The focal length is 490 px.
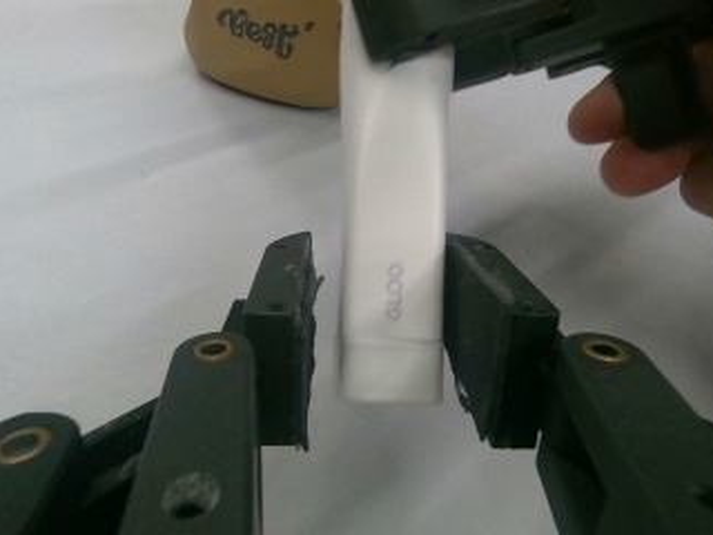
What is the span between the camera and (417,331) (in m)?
0.093

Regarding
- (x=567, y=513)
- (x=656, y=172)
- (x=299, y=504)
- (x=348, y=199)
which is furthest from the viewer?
(x=656, y=172)

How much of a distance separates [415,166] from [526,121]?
18.5 cm

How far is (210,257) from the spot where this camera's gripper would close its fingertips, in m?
0.068

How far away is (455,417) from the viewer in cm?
13.9

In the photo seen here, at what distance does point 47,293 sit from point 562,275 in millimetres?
175

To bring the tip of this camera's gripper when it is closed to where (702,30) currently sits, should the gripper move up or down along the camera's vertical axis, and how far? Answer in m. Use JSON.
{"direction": "up", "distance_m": 0.064}

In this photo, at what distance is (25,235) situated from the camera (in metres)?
0.146

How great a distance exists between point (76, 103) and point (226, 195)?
0.079 metres

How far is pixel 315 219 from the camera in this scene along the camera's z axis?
17.7cm

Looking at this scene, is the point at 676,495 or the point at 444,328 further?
the point at 444,328

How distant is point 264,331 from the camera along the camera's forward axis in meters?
0.074

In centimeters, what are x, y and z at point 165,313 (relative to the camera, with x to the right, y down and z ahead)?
(-5.7, 1.4, 14.0)

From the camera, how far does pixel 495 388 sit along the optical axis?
78mm

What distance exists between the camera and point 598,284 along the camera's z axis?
0.187m

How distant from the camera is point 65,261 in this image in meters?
0.144

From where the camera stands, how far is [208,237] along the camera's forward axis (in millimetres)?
161

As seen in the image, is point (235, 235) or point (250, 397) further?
point (235, 235)

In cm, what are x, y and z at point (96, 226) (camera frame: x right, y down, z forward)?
(-8.6, -1.4, 15.4)

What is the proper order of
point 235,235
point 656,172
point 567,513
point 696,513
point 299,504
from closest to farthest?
point 696,513
point 567,513
point 299,504
point 656,172
point 235,235

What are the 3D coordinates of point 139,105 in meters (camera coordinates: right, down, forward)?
(-0.091, -0.068, 0.197)

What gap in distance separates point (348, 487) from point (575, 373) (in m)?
0.074

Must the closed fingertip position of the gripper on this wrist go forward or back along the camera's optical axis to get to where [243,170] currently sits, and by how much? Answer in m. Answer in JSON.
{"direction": "forward", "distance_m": 0.074}

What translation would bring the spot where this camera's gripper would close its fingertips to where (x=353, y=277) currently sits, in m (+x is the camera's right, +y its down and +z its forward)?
(-0.004, 0.000, -0.020)

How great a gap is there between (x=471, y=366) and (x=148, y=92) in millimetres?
187

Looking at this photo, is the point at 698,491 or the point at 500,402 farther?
the point at 500,402

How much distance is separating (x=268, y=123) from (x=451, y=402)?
0.450ft
